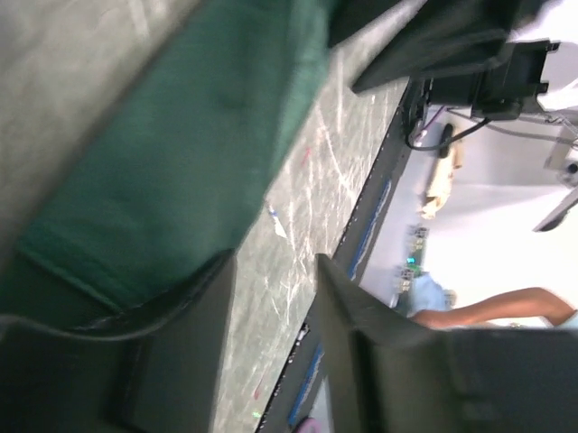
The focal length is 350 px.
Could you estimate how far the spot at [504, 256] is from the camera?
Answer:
I'd estimate 112.5 cm.
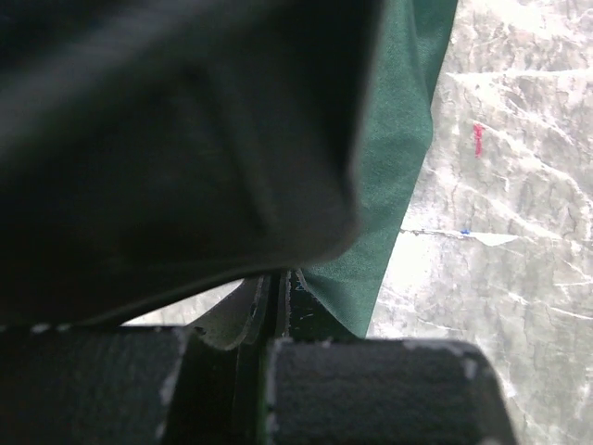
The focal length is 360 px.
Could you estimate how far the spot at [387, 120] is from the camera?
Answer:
I'd estimate 17.0 cm.
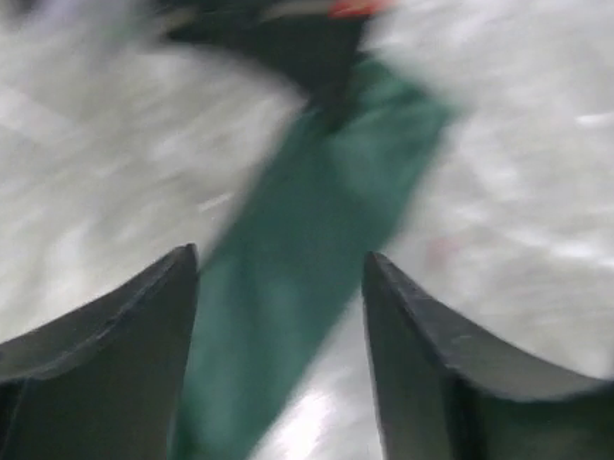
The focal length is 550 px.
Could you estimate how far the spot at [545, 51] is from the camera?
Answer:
I'd estimate 34.0 cm.
